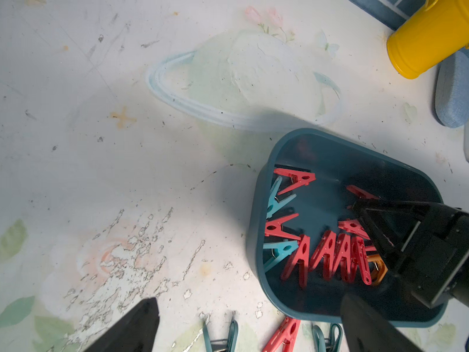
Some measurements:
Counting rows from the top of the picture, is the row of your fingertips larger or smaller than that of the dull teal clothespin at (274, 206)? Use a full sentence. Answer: The row number is larger for the fingertips.
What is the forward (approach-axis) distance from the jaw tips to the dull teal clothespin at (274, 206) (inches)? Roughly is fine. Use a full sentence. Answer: The gripper's remaining advance to be level with the dull teal clothespin at (274, 206) is 5 in.
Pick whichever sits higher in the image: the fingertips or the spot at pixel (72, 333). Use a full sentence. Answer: The fingertips are higher in the image.
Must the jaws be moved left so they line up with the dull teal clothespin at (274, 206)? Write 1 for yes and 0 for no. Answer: 0
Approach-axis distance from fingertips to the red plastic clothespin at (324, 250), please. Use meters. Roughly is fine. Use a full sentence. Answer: The approach depth from the fingertips to the red plastic clothespin at (324, 250) is about 0.12 m.
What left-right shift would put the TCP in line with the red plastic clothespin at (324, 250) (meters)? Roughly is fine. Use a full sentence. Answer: The lateral move that lines the hand up with the red plastic clothespin at (324, 250) is 0.09 m right.
